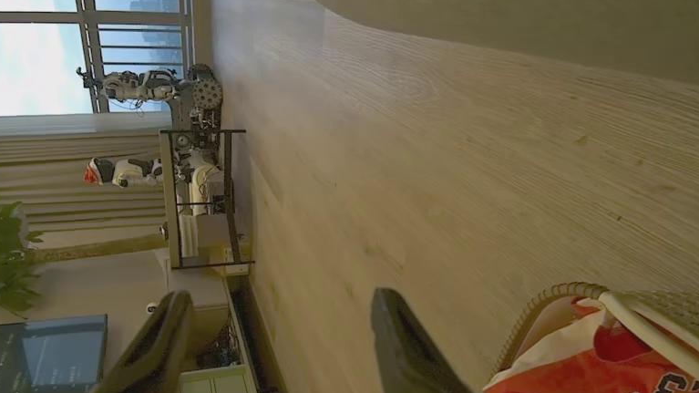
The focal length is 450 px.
Prompt: What depth does the camera see the surface at (x=588, y=381) at?
Response: 0.38 m.

Prompt: Find which of the surface at (x=32, y=112) and the surface at (x=648, y=166) lies farther from the camera.
Response: The surface at (x=32, y=112).

Prompt: So how far away from us is the surface at (x=87, y=116) in this picture?
Response: 3.63 m.

Prompt: The surface at (x=11, y=378) vs the surface at (x=581, y=101), which is nearer the lens?
Response: The surface at (x=581, y=101).

Prompt: What's the length of the vector from the surface at (x=581, y=101) to the surface at (x=588, y=381)?
Response: 0.31 m.

